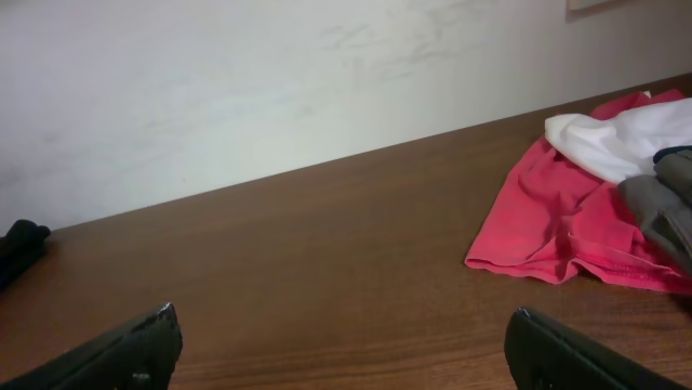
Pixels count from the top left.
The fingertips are one hundred seventy-two millimetres off the table.
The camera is two hundred forty-six millimetres above the table.
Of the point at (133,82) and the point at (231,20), the point at (231,20) is higher.
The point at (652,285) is zero millimetres above the table.
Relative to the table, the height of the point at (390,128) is thirty-two millimetres.
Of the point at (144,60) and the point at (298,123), the point at (298,123) is lower.
